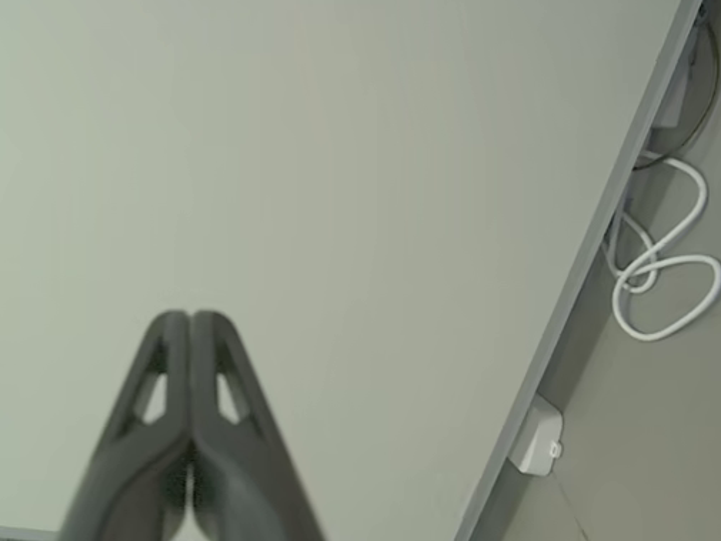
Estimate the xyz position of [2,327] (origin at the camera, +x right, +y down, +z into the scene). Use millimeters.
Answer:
(-416, 66, 752)

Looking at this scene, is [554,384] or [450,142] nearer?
[450,142]

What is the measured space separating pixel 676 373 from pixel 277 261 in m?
0.428

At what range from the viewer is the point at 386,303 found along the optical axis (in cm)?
83.4

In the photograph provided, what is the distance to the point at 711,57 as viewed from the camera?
2.657 ft

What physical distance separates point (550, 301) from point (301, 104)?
378 millimetres

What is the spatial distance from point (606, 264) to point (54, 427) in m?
0.718

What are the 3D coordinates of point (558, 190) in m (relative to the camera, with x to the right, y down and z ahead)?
(0.202, -0.084, 0.807)

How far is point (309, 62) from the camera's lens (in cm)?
68.8

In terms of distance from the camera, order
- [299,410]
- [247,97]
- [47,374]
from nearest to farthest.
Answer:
1. [247,97]
2. [47,374]
3. [299,410]

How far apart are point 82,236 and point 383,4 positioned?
38.3 centimetres

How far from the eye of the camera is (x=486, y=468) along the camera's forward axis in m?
0.987

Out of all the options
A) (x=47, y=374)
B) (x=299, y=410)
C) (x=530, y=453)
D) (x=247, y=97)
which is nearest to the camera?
(x=247, y=97)

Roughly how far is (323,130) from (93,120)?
23.2 cm

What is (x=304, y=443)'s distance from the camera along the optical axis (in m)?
0.912

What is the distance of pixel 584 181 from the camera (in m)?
0.808

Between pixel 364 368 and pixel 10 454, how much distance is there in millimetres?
474

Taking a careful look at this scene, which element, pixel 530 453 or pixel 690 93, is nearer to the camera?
pixel 690 93

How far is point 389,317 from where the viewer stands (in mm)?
844

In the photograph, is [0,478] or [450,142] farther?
[0,478]

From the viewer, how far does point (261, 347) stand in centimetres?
82.8

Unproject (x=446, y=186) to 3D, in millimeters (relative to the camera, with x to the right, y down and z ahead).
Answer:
(85, -88, 779)

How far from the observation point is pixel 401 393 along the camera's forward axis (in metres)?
0.903
